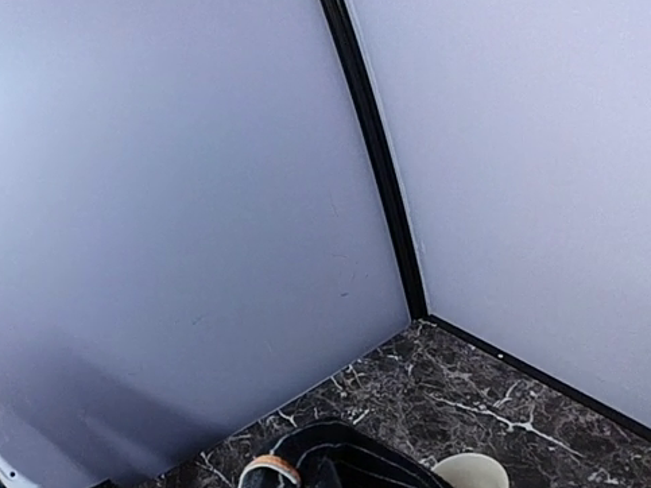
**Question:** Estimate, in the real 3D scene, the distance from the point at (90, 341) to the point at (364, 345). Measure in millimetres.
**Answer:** 546 mm.

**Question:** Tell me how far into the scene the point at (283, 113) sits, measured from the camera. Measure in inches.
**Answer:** 29.9 in.

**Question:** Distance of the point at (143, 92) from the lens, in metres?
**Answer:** 0.637 m.

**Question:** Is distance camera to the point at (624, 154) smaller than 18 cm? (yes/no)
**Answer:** No.

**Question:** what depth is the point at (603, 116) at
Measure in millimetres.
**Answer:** 446 mm.

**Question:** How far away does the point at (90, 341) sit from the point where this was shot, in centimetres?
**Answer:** 67.1 cm.

